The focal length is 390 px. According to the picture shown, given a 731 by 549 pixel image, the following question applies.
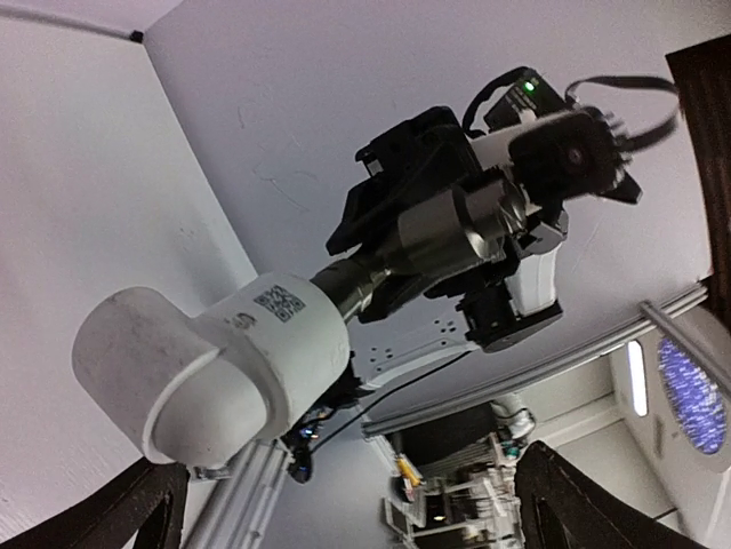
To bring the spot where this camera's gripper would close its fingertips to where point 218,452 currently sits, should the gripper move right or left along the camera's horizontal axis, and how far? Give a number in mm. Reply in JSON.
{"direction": "left", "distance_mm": 30}

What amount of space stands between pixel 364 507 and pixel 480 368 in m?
0.391

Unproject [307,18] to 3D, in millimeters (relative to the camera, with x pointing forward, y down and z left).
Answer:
(628, -468, 90)

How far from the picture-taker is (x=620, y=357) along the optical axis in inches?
159.36

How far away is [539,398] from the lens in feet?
16.247

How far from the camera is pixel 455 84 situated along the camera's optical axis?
63.1 cm

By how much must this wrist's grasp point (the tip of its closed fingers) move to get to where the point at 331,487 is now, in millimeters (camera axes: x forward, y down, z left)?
(555, 359, 45)

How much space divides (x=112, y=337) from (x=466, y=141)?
0.175 meters

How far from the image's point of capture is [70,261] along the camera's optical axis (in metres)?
0.357

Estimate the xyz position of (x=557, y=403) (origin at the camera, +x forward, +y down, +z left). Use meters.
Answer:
(4.948, 1.980, -2.964)

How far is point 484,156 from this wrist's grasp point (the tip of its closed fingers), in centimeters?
16.2

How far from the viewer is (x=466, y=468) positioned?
2758mm

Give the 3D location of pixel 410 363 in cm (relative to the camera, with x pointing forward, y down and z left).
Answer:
(52.8, 13.3, -7.7)

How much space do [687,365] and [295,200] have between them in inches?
125.17

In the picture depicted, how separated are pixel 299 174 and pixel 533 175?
60.8cm

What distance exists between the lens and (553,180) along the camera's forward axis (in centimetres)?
15.0

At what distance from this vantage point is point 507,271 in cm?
20.9

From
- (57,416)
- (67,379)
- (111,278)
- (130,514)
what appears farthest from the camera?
(111,278)

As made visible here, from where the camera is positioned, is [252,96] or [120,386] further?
[252,96]

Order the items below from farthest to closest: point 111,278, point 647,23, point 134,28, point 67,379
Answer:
point 134,28 > point 647,23 > point 111,278 > point 67,379

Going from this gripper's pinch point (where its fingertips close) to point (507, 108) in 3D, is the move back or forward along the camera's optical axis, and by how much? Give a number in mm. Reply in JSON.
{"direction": "forward", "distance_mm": 137}

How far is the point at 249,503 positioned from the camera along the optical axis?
0.442 meters

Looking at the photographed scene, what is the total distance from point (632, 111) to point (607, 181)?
0.679 m

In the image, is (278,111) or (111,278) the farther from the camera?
(278,111)

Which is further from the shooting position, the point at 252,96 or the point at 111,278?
the point at 252,96

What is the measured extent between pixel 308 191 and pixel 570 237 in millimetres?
519

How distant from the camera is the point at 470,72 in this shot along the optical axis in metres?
0.620
